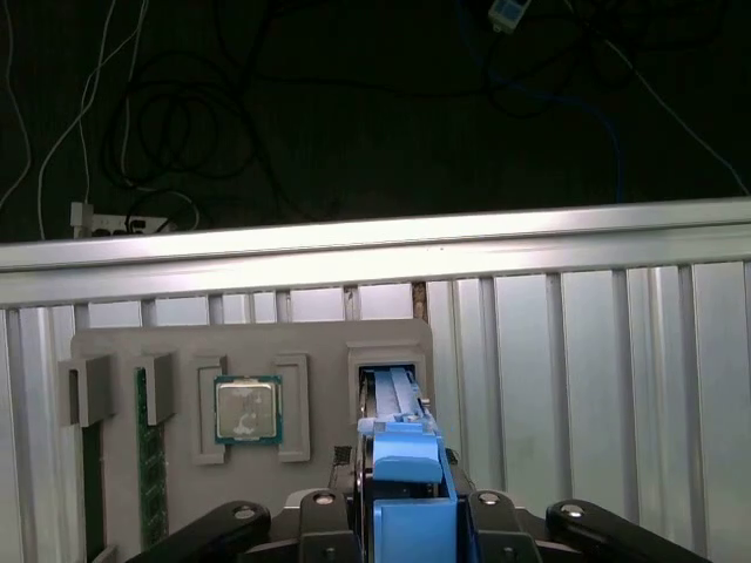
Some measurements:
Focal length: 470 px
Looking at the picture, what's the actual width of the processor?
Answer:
0.037 metres.
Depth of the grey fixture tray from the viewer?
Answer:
0.264 metres.
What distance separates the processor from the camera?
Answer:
0.251 metres.
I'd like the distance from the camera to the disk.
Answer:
0.185 metres.
